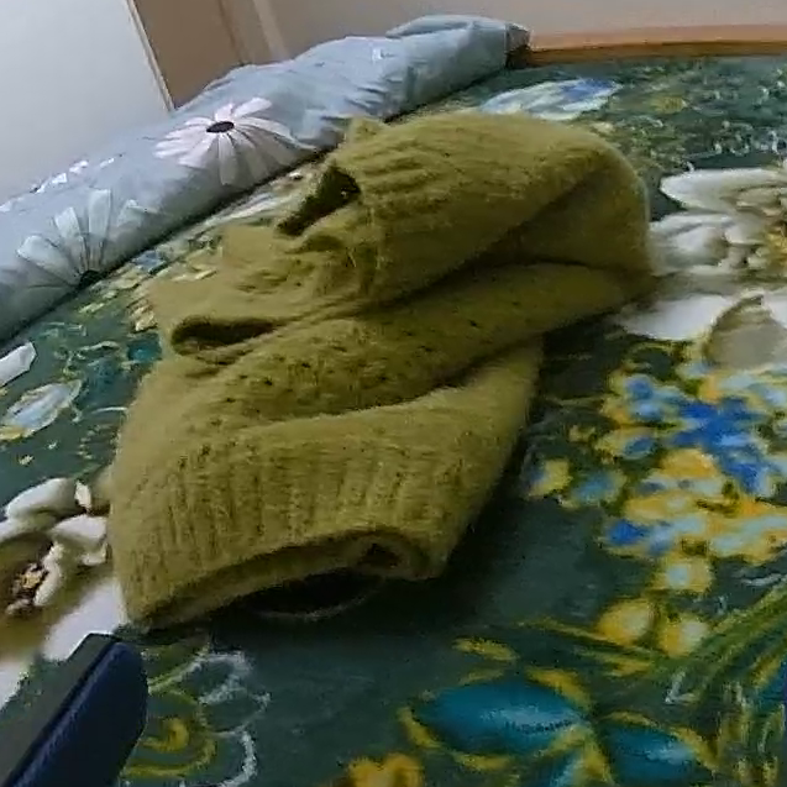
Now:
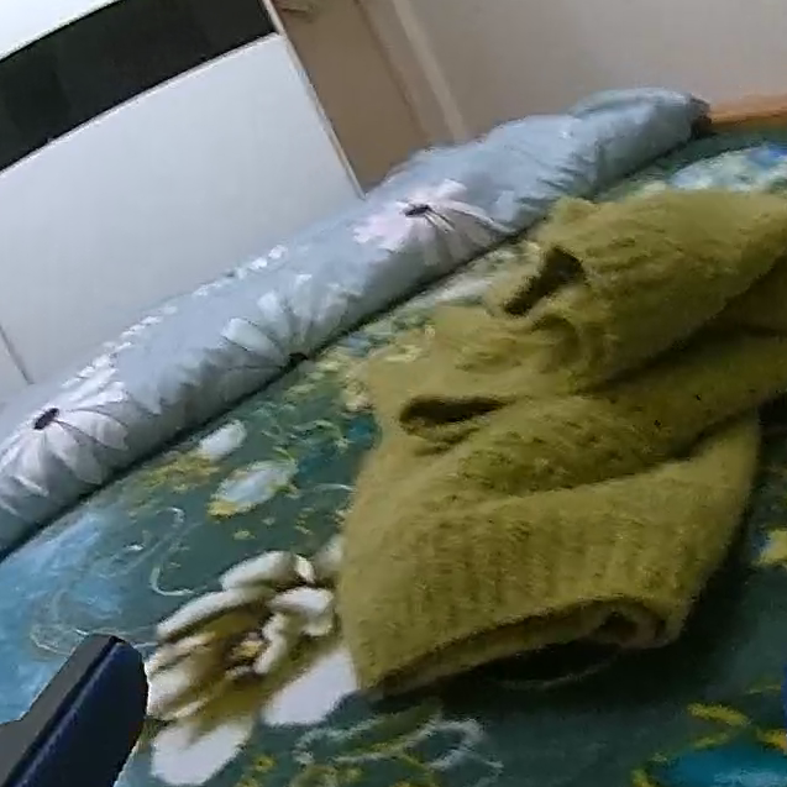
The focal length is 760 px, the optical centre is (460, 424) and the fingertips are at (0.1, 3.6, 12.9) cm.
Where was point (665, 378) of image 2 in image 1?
[441, 303]
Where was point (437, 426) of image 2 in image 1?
[210, 348]
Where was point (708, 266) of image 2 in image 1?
[491, 190]
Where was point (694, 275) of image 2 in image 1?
[474, 199]
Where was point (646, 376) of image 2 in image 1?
[421, 300]
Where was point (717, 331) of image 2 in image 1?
[498, 258]
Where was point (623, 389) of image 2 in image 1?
[396, 313]
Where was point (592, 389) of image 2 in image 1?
[363, 312]
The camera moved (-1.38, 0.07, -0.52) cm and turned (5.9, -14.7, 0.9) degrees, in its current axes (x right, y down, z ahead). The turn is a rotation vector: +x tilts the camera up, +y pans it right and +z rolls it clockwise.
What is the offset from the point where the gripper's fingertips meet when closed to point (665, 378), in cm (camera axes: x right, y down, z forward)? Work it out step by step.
Same point in image 1: (441, 303)
Lens distortion: too large to triangulate
Depth ≈ 27.5 cm
Right of the camera ≈ 7.6 cm
Down from the camera ≈ -1.7 cm
From the fingertips = (right, down, depth) - fingertips = (7.6, -1.7, 27.5) - (0.1, 3.6, 12.9) = (7.5, -5.3, 14.6) cm
Would the fingertips close on that exact spot? no
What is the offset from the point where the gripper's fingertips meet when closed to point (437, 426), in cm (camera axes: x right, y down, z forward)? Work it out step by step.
Same point in image 1: (210, 348)
Lens distortion: too large to triangulate
Depth ≈ 32.1 cm
Right of the camera = (x - centre x) × depth / focal length = (437 - 460) × 32.1 / 760 = -1.0 cm
Down from the camera = (y - centre y) × depth / focal length = (426 - 424) × 32.1 / 760 = 0.1 cm
From the fingertips = (right, down, depth) - fingertips = (-1.0, 0.1, 32.1) - (0.1, 3.6, 12.9) = (-1.1, -3.5, 19.2) cm
Would the fingertips close on that exact spot? no
